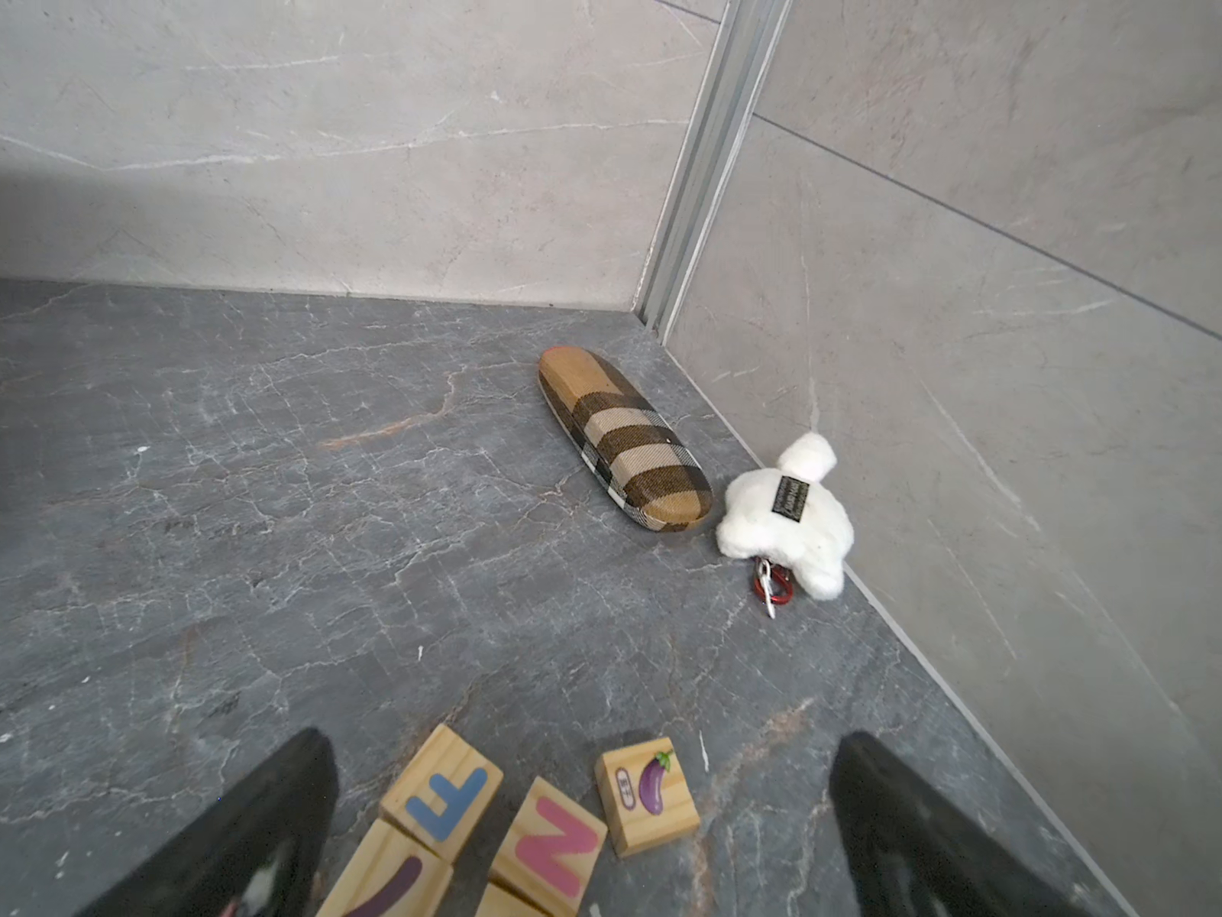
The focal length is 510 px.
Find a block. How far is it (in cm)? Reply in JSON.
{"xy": [652, 813], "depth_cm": 18.8}
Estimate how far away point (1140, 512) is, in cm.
26.7
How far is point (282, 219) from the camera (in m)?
0.39
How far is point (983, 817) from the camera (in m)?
0.23
